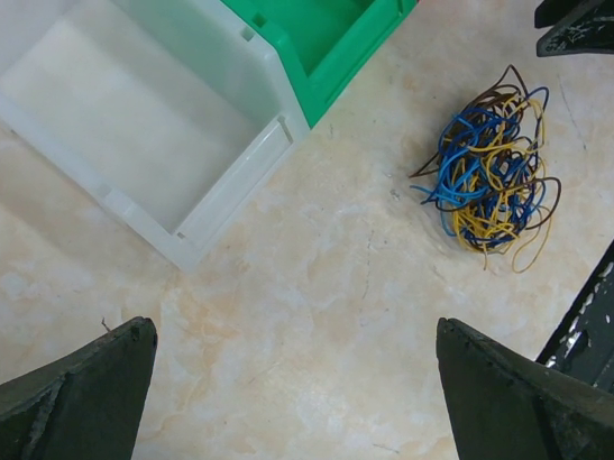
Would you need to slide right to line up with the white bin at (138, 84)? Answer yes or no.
no

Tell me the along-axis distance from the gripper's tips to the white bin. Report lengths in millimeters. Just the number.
214

